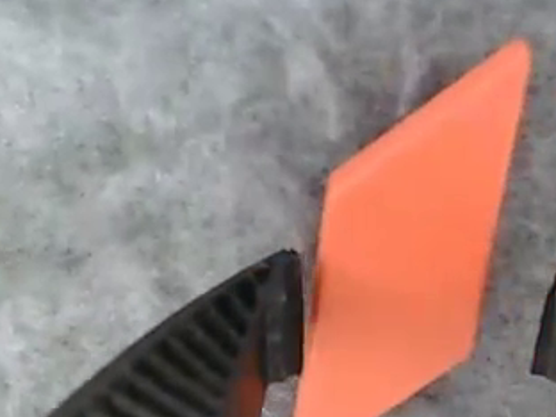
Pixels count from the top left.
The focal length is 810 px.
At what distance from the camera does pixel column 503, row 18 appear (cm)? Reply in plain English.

The camera is 12 centimeters from pixel column 503, row 18.

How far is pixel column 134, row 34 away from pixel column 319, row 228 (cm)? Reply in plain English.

Around 4 centimeters.

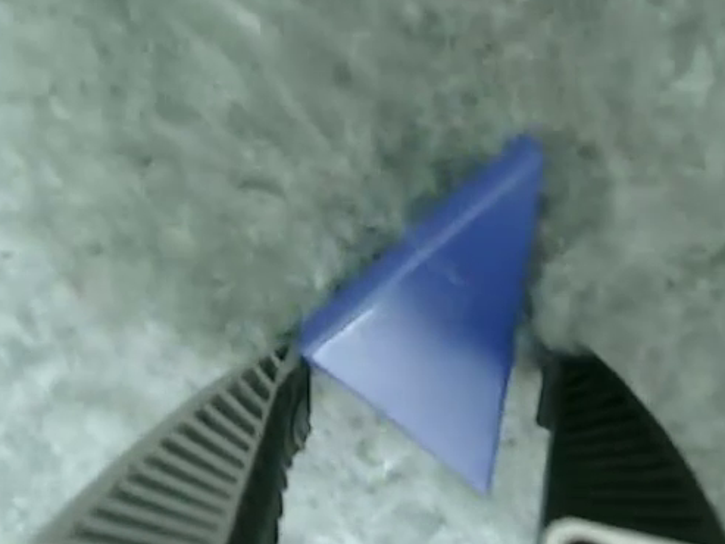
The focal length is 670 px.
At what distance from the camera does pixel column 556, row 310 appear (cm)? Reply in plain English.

The camera is 12 centimeters from pixel column 556, row 310.

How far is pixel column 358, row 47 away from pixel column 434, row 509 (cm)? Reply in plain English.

Around 10 centimeters.

